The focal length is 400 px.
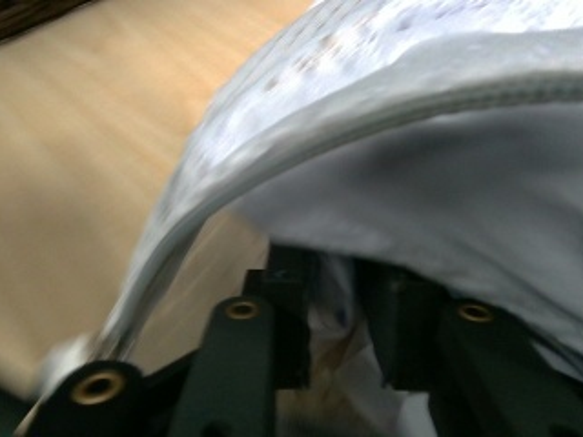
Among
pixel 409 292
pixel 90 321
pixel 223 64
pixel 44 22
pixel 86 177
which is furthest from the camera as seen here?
pixel 44 22

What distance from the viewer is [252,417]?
0.048m

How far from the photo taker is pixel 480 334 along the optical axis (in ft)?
0.207

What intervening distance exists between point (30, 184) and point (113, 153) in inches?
1.33

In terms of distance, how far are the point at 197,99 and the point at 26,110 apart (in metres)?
0.079

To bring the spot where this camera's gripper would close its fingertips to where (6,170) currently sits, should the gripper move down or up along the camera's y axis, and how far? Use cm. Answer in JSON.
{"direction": "up", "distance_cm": 2.8}

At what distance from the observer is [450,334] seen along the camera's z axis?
0.064 m

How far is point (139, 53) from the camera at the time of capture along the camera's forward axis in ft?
0.649

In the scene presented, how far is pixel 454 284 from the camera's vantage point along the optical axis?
7.5 cm

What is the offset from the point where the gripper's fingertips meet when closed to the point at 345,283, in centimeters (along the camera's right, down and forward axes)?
(0.2, 0.6, -2.2)

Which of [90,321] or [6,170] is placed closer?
[90,321]

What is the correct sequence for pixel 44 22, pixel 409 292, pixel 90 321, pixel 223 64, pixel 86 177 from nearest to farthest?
pixel 409 292
pixel 90 321
pixel 86 177
pixel 223 64
pixel 44 22

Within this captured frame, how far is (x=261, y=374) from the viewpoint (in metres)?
0.055

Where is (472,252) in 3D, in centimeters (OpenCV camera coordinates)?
(3.4, 0.6, 7.4)

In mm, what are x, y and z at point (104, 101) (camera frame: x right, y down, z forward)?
(-85, -54, 180)

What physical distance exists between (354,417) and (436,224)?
0.050m

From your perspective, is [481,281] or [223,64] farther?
[223,64]

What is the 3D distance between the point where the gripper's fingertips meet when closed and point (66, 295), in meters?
0.088

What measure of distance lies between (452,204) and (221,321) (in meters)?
0.048

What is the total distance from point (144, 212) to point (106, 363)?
0.305 ft

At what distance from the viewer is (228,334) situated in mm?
64

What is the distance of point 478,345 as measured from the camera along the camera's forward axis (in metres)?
0.060

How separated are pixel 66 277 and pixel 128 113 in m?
0.078

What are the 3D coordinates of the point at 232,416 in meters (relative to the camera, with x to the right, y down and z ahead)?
(-0.007, 0.024, 0.048)

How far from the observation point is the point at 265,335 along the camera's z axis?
64mm

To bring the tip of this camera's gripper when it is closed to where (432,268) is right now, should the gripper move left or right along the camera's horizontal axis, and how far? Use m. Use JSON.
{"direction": "right", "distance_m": 0.017}
